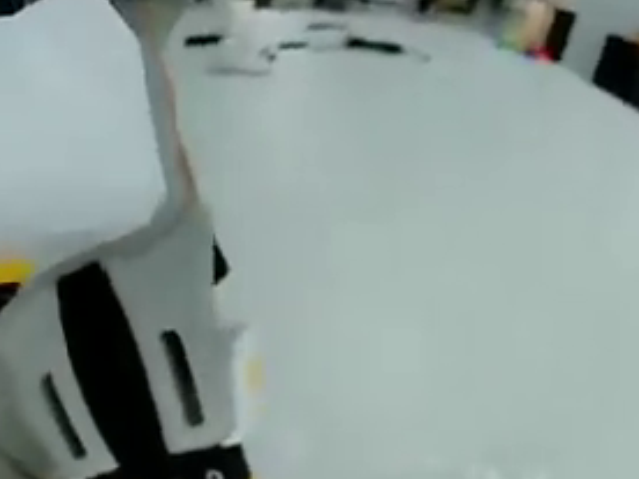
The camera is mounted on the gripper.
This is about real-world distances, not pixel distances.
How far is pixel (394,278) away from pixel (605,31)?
2975 millimeters
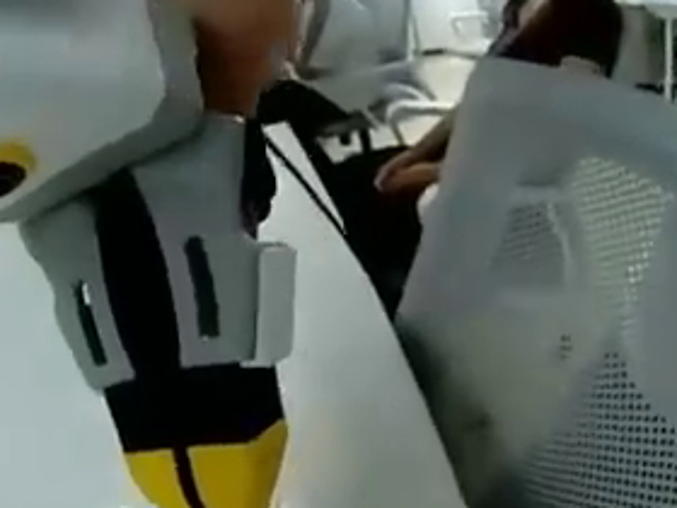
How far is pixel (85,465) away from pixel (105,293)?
157 millimeters
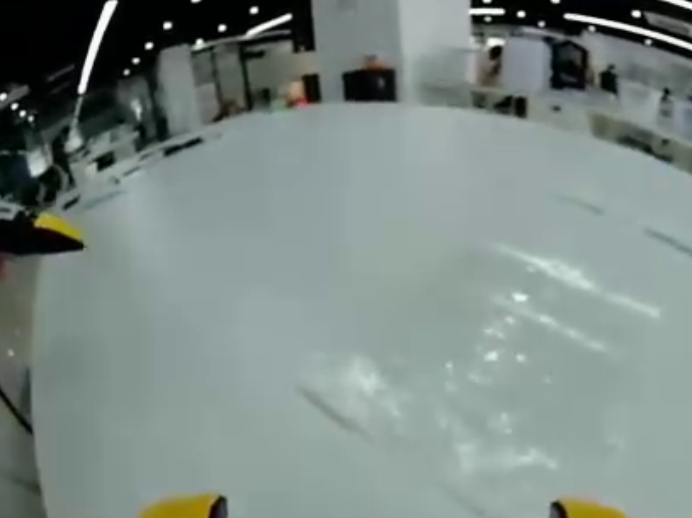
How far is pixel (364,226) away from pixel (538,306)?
194 millimeters
